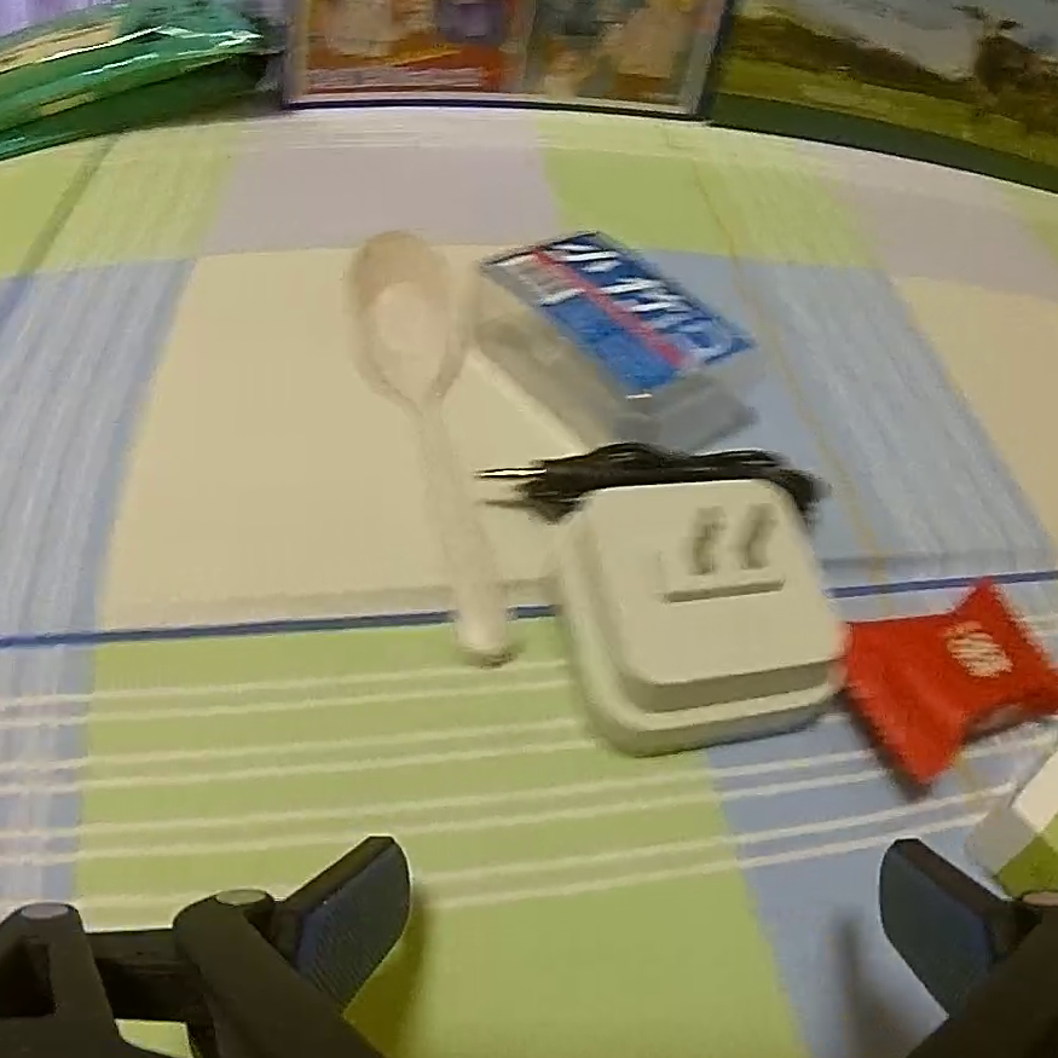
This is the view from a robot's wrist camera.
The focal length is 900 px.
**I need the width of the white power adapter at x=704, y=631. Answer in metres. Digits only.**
0.062

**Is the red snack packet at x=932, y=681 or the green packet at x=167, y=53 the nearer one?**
red snack packet

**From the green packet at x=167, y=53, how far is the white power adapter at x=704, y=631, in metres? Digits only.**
0.380

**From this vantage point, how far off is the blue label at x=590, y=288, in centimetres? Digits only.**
26.3

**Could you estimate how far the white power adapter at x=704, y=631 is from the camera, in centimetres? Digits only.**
20.2

